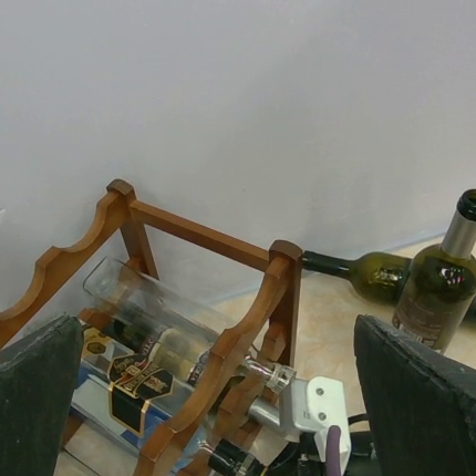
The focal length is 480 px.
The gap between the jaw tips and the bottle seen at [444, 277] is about 0.423 meters.
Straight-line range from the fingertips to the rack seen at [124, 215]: 0.413 meters.
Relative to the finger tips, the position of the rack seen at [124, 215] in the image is higher.
